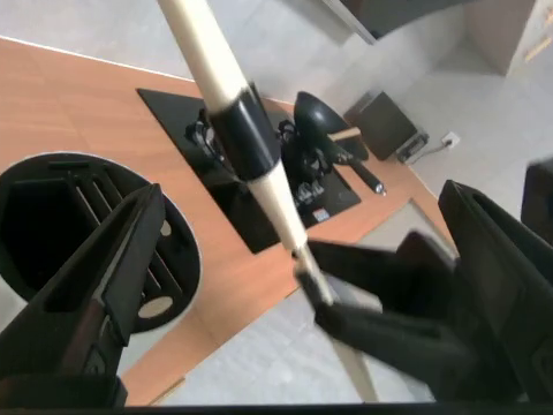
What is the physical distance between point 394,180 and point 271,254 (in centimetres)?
115.2

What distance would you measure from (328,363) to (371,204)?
3.390 ft

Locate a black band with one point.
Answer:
[244,114]

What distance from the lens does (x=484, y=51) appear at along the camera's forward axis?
1690mm

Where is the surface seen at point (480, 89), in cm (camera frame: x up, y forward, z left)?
(56.7, 179.7, -98.2)

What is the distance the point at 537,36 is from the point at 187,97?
51.46 inches

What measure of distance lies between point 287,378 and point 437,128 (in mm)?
1433

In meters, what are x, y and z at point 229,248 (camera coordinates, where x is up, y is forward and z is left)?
(-0.070, 0.642, 0.080)

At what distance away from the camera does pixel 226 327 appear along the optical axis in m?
0.522

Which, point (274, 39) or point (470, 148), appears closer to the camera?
point (274, 39)

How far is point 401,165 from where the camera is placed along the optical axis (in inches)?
76.82

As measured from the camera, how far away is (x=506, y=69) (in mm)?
1627

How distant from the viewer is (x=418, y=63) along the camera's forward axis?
1759 millimetres

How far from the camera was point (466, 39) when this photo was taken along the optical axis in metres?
1.797

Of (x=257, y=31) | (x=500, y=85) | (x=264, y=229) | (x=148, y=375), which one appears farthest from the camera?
(x=500, y=85)

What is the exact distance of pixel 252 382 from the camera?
5.094 ft

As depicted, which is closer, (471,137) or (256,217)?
(256,217)

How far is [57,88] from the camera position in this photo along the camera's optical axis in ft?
1.941

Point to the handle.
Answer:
(203,52)
